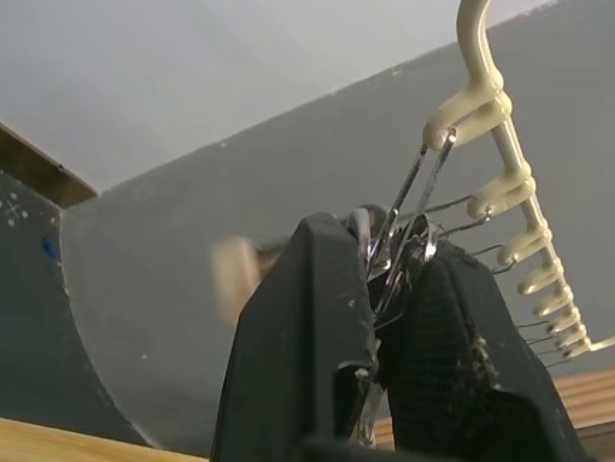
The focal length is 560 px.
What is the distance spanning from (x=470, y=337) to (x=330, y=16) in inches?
30.58

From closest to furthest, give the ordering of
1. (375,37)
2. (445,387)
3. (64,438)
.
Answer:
1. (445,387)
2. (64,438)
3. (375,37)

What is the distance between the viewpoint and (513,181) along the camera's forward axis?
0.12m

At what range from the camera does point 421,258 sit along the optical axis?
88 millimetres

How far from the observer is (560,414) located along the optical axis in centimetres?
6.2

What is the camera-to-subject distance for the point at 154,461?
353 mm

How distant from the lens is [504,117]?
11.5 cm

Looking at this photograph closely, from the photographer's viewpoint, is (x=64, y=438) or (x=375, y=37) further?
(x=375, y=37)

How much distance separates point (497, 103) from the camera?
111 millimetres

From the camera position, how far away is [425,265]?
86mm

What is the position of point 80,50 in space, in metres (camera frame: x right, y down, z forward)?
(-0.322, -0.257, 0.789)

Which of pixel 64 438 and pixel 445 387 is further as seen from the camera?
pixel 64 438

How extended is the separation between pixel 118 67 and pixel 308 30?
0.29m

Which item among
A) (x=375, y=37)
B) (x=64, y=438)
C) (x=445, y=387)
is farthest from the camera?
(x=375, y=37)

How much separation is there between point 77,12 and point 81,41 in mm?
51

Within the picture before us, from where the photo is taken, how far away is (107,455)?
32.9 centimetres

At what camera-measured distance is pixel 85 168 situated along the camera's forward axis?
1.01 m

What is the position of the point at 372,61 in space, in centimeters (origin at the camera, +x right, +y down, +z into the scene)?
(10.2, -26.1, 84.8)

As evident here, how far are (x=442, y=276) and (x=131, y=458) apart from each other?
316mm

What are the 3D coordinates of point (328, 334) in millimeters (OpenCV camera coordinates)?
(3, 12, 65)

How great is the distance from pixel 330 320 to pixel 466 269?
0.083 ft
